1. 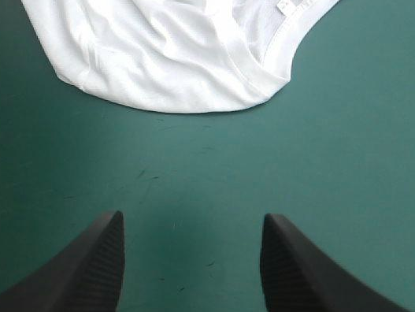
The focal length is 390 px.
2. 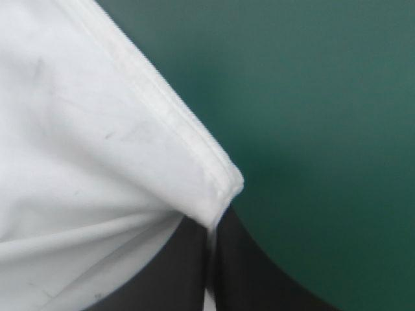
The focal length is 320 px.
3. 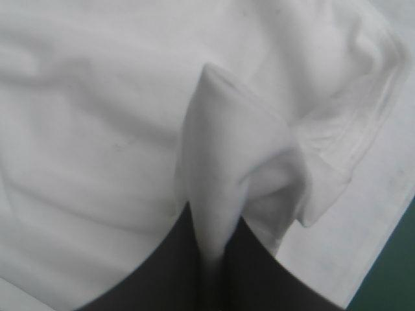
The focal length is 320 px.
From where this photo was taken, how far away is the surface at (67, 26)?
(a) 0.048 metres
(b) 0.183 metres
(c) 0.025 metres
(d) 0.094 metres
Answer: (b)
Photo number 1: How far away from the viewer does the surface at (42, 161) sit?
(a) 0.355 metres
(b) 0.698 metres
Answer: (a)
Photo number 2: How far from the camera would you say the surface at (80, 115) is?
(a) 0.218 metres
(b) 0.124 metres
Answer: (b)
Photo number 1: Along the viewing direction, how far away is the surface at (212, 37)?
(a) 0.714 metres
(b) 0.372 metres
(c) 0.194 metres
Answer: (b)
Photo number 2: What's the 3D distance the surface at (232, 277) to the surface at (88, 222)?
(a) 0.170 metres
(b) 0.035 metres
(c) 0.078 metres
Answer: (c)
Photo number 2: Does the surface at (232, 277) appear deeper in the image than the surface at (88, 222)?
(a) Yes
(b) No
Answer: (b)
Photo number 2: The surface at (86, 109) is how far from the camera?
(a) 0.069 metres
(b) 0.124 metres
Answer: (b)
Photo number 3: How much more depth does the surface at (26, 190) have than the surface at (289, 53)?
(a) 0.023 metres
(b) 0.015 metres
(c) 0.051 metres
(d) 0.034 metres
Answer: (d)
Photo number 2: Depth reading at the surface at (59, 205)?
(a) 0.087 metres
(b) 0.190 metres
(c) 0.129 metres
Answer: (c)
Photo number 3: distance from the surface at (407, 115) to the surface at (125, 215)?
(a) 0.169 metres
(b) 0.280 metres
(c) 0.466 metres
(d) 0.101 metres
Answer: (a)
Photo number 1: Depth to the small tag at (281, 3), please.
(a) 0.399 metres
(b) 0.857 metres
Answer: (a)
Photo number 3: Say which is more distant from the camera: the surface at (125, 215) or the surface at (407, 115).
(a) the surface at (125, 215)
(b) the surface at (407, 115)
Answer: (a)
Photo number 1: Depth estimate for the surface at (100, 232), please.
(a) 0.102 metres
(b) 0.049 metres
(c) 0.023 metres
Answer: (a)
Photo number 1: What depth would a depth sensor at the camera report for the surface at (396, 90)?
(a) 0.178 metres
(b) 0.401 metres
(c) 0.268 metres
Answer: (b)
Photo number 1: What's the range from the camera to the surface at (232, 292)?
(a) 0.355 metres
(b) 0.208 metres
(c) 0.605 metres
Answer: (a)
